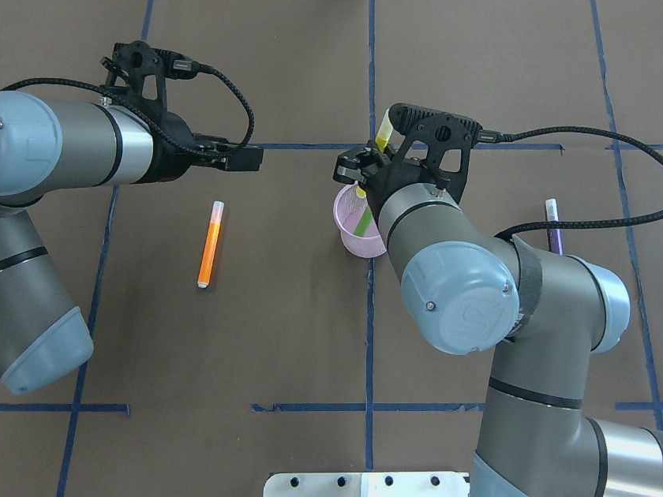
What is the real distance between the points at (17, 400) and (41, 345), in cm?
38.8
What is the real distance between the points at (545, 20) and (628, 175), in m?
0.321
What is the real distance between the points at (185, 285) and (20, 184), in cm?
42.3
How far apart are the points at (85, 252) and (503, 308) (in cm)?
68.7
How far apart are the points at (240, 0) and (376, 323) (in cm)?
63.3
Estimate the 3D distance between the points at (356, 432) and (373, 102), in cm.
51.5
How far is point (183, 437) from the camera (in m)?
0.739
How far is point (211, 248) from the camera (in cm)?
82.4
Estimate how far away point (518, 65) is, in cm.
95.4
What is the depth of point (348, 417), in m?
0.752
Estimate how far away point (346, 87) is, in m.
0.937
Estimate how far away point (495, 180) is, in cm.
87.7
